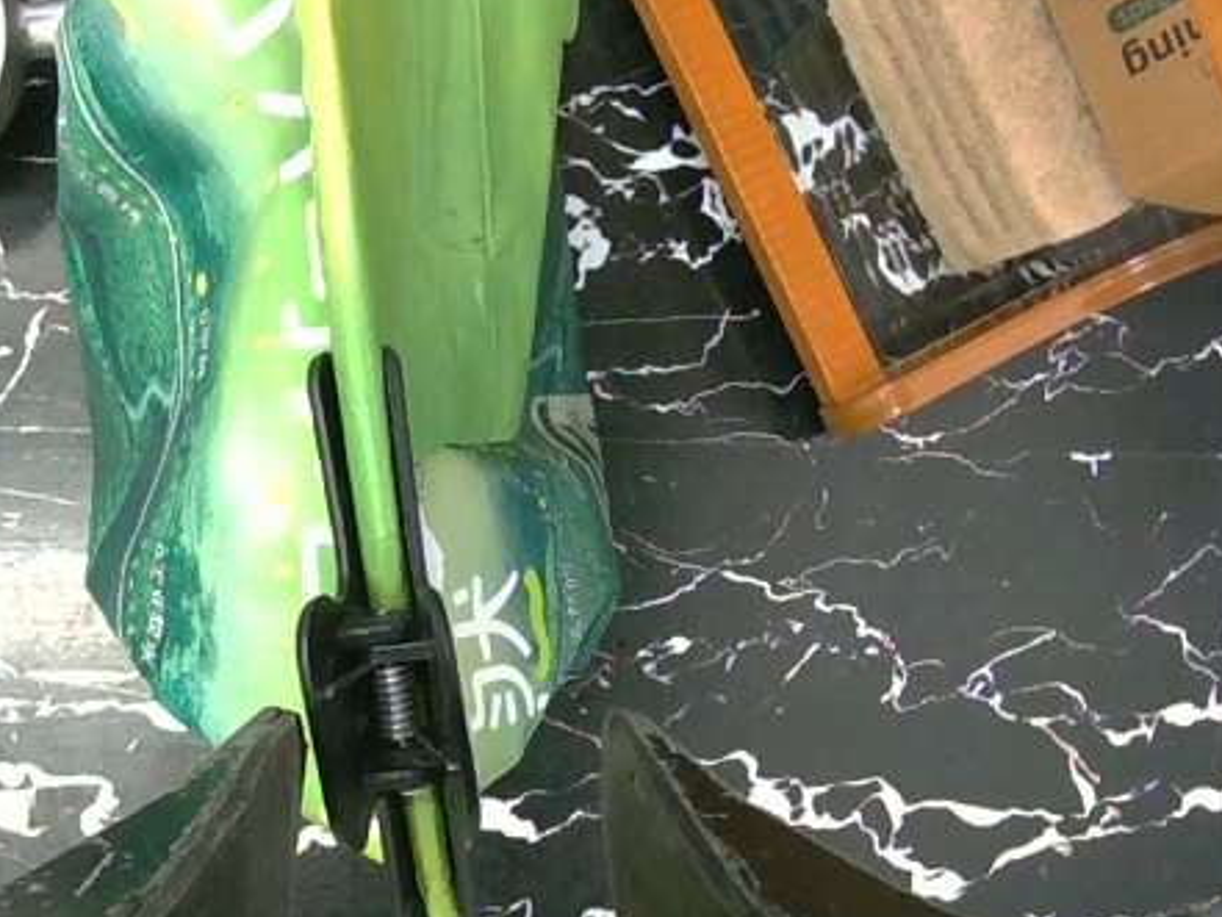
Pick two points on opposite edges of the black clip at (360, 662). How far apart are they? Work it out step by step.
True size: about 2.2 cm
Opposite edges: (301, 673), (454, 646)
Size in the image = sqrt((454 - 301)^2 + (673 - 646)^2) = 155 px
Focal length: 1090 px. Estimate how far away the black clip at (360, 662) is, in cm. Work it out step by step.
Distance from the camera = focal length * true size / size in the image = 1090 * 2.2 / 155 = 15.5 cm
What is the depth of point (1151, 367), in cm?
38.2
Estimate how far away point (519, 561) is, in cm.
22.5
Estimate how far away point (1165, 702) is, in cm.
39.2
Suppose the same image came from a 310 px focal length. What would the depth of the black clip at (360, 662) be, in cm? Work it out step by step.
Distance from the camera = focal length * true size / size in the image = 310 * 2.2 / 155 = 4.4 cm
